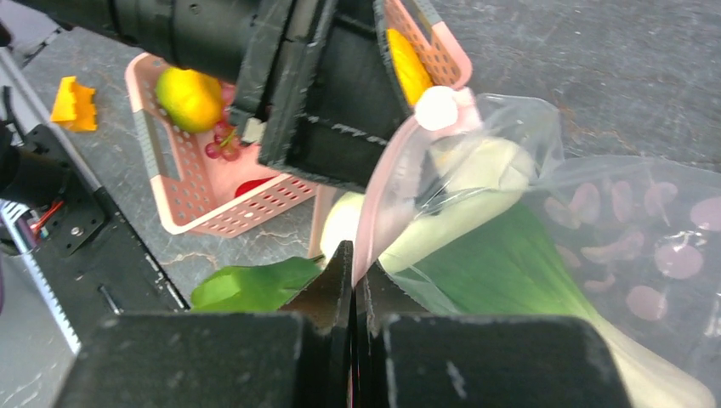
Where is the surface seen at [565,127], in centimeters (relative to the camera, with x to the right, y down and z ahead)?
(19.9, -7.5, 35.0)

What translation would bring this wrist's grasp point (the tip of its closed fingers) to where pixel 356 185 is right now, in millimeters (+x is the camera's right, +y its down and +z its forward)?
(1, -25, 12)

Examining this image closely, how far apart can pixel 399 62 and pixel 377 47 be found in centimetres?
22.2

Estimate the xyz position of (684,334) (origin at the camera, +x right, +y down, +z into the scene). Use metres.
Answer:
(0.256, 0.102, 0.286)

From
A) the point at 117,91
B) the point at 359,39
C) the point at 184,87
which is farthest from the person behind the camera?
the point at 117,91

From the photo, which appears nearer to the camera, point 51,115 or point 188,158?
point 188,158

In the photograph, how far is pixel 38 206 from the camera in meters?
0.437

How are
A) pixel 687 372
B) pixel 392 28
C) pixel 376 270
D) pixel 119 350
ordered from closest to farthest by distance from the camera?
1. pixel 119 350
2. pixel 376 270
3. pixel 687 372
4. pixel 392 28

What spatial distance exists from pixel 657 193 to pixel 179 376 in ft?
1.293

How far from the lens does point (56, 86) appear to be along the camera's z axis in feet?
1.709

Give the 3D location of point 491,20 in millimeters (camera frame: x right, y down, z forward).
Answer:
(144, -200, 396)

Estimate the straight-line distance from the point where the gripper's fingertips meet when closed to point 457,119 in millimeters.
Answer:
66

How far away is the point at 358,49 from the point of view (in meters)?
0.144

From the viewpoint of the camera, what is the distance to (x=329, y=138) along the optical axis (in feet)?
0.502

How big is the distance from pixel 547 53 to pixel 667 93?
112 mm

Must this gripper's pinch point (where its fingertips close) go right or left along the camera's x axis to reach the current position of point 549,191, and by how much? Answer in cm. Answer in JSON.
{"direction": "right", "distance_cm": 17.4}

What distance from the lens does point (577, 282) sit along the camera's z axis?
311 millimetres

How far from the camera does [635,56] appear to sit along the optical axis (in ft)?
1.156

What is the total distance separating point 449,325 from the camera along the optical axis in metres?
0.033

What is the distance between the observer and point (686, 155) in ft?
1.050

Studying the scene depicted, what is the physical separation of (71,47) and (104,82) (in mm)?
100

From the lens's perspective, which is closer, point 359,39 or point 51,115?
point 359,39

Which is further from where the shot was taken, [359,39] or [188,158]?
[188,158]

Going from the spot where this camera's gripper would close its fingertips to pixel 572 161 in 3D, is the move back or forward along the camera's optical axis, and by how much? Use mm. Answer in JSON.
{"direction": "forward", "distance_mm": 189}

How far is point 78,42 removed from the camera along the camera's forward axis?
0.534 metres

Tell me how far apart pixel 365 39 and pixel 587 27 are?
0.344m

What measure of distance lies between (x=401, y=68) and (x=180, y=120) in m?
0.233
